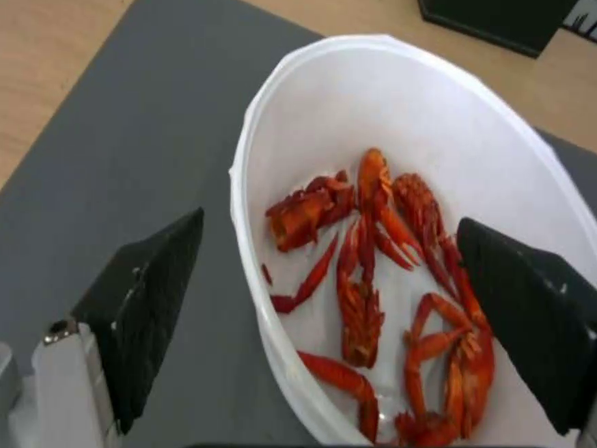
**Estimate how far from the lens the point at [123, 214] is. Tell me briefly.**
The point at [123, 214] sits 25.4 cm from the camera.

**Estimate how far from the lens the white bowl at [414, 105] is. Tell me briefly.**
The white bowl at [414, 105] sits 27.9 cm from the camera.

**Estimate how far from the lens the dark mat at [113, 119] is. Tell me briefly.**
The dark mat at [113, 119] sits 29.0 cm from the camera.

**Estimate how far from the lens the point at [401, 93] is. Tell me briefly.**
The point at [401, 93] sits 27.6 cm from the camera.

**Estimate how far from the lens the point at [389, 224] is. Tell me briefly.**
The point at [389, 224] sits 27.2 cm from the camera.

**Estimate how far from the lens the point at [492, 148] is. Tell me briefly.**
The point at [492, 148] sits 26.2 cm from the camera.

